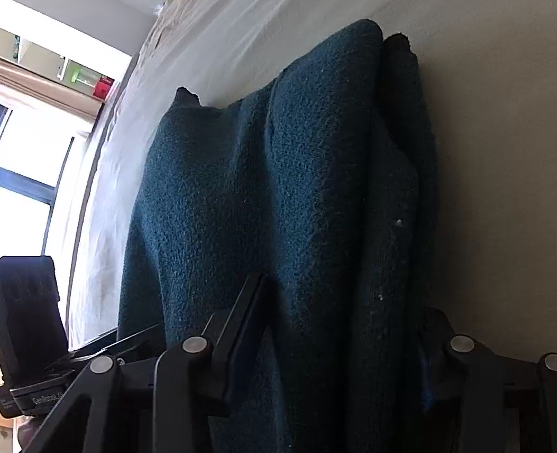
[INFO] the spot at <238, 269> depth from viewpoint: 15.4 cm
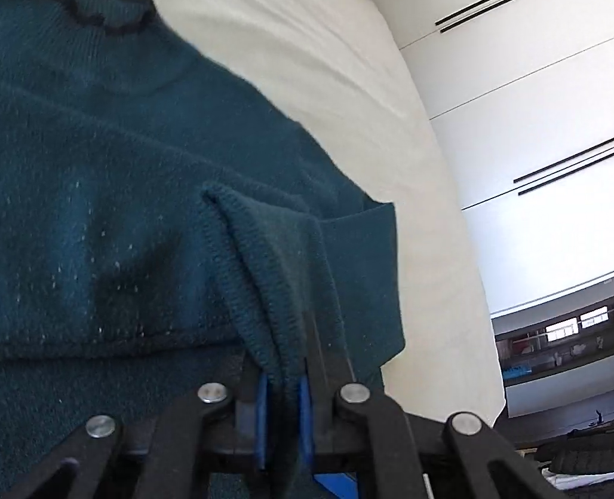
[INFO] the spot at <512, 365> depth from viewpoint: 380.7 cm
